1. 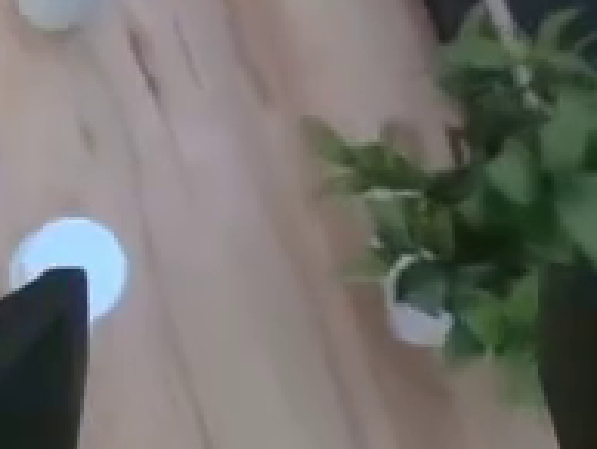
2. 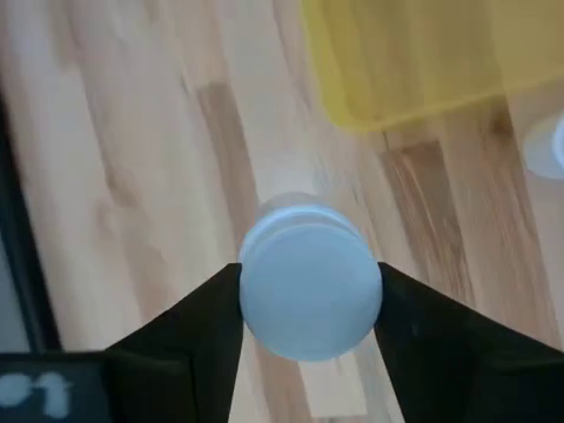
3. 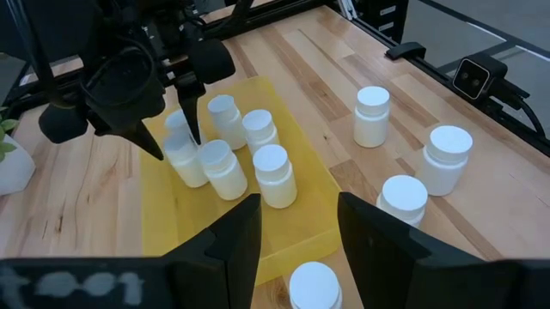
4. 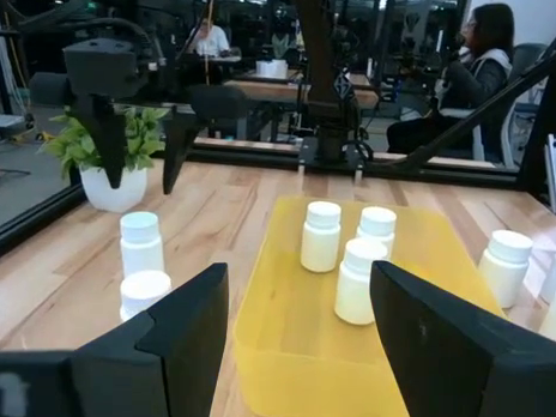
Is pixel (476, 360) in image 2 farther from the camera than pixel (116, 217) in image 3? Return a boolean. False
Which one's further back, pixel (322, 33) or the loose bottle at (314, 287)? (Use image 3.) pixel (322, 33)
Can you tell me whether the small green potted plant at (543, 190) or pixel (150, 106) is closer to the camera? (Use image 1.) small green potted plant at (543, 190)
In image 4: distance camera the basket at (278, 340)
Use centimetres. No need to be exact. 33
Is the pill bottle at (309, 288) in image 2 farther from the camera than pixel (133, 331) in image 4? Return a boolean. True
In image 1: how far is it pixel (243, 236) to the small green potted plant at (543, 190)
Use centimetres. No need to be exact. 14
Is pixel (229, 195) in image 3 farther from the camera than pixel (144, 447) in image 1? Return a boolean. False
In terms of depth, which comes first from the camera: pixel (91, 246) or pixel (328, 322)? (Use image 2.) pixel (328, 322)
